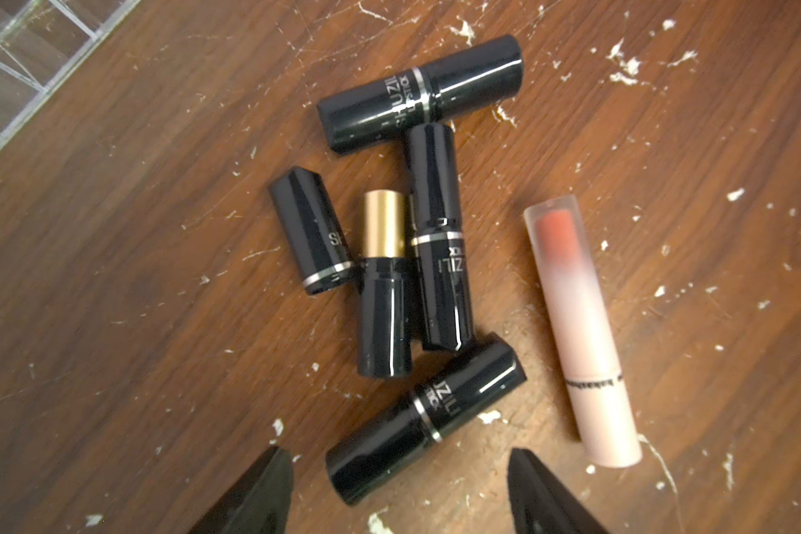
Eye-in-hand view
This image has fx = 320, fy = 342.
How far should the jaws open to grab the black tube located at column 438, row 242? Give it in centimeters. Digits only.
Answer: 1.9
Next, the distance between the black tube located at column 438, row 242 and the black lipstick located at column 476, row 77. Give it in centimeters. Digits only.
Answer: 5.8
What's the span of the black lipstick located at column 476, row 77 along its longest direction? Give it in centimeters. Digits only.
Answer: 7.6
